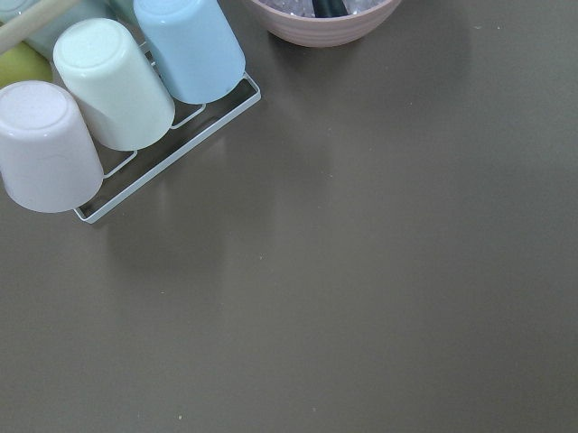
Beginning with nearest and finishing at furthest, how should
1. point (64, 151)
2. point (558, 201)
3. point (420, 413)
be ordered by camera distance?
point (64, 151) < point (420, 413) < point (558, 201)

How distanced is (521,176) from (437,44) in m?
0.168

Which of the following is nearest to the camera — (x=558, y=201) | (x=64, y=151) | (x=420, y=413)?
(x=64, y=151)

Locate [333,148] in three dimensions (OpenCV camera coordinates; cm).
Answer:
(4.6, -7.4, 43.7)

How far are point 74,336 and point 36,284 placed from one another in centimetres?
6.7

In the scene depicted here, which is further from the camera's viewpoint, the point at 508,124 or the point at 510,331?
the point at 508,124

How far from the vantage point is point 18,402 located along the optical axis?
15.54 inches

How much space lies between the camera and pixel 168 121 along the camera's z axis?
355 millimetres

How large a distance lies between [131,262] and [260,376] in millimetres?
169

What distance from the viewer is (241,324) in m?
0.402

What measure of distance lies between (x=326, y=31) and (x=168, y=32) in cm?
15.1

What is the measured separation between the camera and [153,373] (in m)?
0.396

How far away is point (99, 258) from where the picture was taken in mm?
422

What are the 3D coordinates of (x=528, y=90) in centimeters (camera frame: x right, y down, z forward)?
(25.3, -13.6, 44.3)

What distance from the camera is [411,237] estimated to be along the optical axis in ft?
1.357

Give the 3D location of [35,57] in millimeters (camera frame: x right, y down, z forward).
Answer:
(-211, -135, 347)

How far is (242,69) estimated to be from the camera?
36.1 cm

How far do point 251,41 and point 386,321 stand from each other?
0.333 meters

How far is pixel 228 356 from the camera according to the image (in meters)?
0.396

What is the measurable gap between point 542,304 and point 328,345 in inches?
8.08

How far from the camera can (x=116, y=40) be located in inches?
11.50

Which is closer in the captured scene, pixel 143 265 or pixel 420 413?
pixel 420 413
